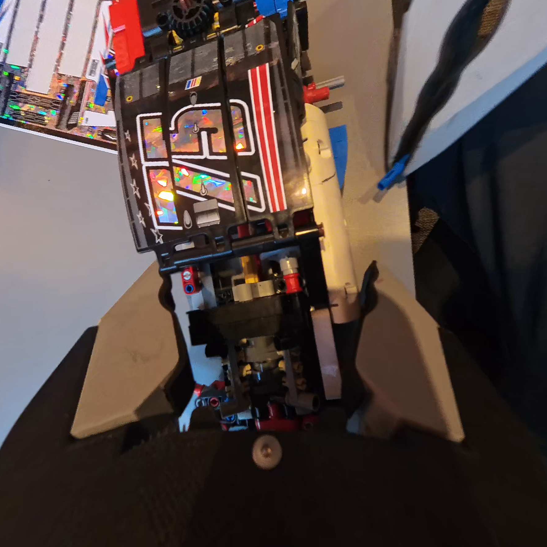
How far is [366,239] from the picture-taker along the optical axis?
0.151 metres

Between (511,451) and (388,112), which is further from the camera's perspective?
(388,112)

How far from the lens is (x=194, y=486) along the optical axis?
0.144 feet

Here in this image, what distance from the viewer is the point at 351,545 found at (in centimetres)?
3.8

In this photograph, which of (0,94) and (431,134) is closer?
(431,134)

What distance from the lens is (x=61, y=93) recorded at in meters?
0.188

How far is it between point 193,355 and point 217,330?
2.91 inches

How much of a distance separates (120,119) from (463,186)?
30.9 cm

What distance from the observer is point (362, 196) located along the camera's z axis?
0.500ft

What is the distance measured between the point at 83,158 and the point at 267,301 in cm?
18.8

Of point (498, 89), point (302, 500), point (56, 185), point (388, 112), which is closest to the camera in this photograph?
point (302, 500)

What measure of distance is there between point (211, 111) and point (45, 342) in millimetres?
210

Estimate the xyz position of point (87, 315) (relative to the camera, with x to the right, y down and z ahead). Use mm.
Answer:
(-138, 31, 181)

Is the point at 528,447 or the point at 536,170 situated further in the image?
the point at 536,170

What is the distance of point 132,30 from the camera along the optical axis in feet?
0.410

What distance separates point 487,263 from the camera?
268 millimetres

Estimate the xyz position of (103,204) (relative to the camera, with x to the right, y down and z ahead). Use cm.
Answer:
(-12.5, -5.0, 18.1)

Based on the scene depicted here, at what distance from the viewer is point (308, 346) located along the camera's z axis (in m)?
0.111

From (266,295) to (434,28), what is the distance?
0.437ft

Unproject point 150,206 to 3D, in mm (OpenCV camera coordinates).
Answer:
(-49, -26, 98)

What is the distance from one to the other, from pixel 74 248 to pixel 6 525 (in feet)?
0.610

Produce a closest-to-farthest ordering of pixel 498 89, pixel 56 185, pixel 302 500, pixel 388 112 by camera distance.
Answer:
pixel 302 500
pixel 498 89
pixel 388 112
pixel 56 185

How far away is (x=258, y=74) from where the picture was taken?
93 millimetres
